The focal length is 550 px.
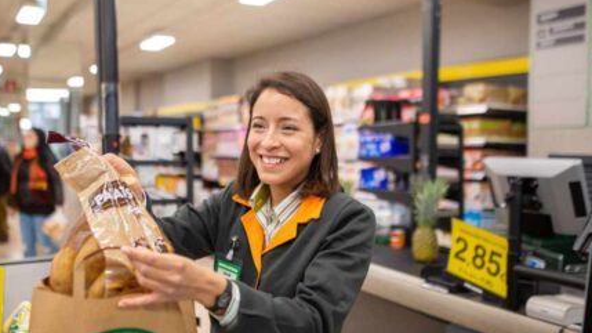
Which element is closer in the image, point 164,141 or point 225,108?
point 164,141

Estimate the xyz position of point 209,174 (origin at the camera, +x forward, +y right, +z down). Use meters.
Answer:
(8.89, -1.41, 0.13)

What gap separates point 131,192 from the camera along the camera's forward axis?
1.22 metres

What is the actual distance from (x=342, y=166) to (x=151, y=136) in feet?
8.30

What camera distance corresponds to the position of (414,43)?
8265 mm

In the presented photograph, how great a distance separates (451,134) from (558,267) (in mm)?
3613

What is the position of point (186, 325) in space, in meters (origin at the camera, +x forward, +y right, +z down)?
(1.07, -0.21, 0.31)

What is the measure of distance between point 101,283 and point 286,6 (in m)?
7.46

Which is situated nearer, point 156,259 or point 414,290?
point 156,259

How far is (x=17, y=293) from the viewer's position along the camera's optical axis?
7.12 ft

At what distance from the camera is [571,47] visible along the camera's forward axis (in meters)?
5.27

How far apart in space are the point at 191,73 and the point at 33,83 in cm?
539

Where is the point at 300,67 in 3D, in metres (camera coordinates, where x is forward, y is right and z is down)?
(10.82, 0.07, -1.96)

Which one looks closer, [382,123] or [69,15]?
[382,123]

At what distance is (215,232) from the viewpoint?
1655 mm

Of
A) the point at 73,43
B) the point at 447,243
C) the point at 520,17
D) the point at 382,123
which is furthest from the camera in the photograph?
the point at 73,43

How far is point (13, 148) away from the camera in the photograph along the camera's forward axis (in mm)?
9919

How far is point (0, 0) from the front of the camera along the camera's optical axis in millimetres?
7825

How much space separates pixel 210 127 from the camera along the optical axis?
8.75 metres

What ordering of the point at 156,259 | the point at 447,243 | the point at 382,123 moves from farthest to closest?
1. the point at 382,123
2. the point at 447,243
3. the point at 156,259

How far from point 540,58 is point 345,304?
5.10 m

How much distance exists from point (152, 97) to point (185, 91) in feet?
9.05

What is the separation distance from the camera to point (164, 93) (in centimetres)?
1547
